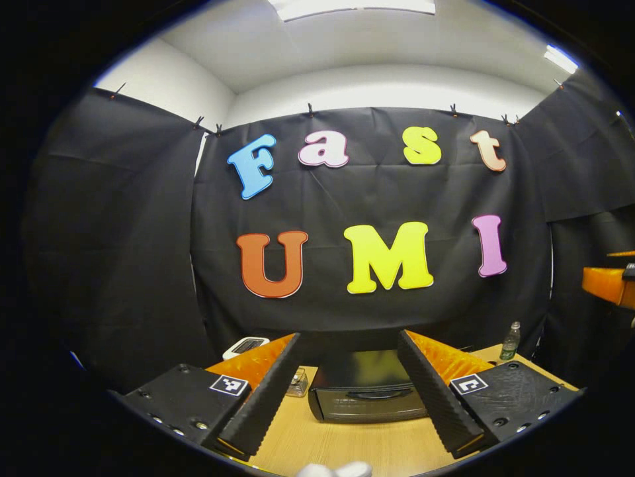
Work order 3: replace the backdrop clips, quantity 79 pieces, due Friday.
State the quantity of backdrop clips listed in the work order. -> The work order lists 79 pieces.
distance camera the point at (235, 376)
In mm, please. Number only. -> 77
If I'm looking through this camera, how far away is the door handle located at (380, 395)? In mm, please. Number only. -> 289
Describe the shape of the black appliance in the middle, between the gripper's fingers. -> It is a wide, boxy shape with a flat top.
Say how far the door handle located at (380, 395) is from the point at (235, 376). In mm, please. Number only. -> 376
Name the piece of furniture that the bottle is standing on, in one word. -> Table
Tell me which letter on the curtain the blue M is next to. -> The M is yellow, not blue.
